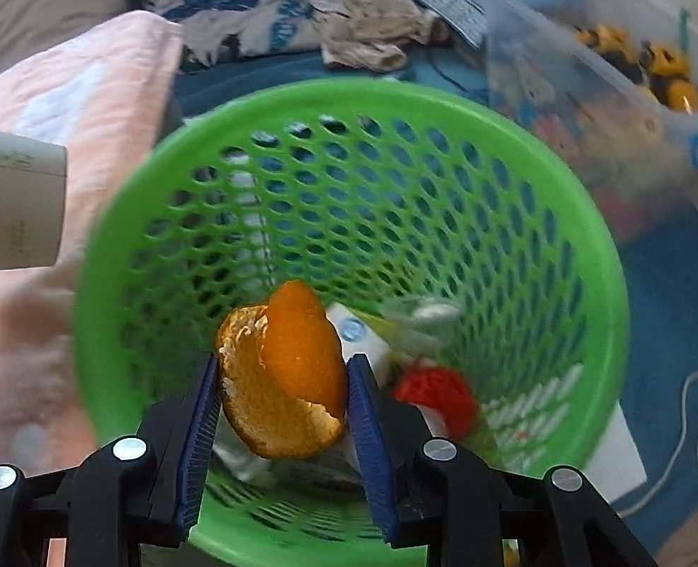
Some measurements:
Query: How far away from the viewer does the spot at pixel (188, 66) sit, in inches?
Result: Approximately 35.6 inches.
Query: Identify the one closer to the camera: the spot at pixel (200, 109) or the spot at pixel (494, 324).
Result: That's the spot at pixel (494, 324).
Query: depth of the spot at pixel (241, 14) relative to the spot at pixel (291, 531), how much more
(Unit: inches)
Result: My estimate is 28.7 inches.
